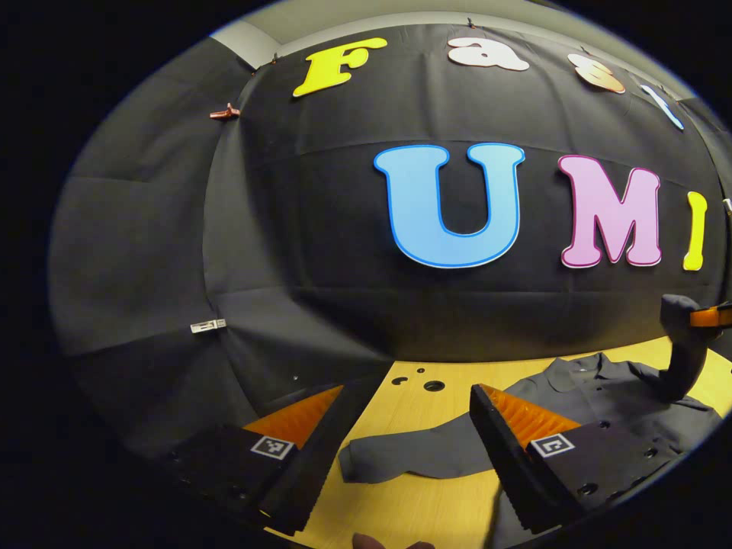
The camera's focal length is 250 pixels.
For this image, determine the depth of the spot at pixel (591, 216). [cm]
36.1 cm
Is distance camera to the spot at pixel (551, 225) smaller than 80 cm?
Yes
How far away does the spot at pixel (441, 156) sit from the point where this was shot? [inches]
17.8 in
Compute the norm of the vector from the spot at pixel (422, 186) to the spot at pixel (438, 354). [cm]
51.8 cm
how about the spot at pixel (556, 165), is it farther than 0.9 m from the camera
No
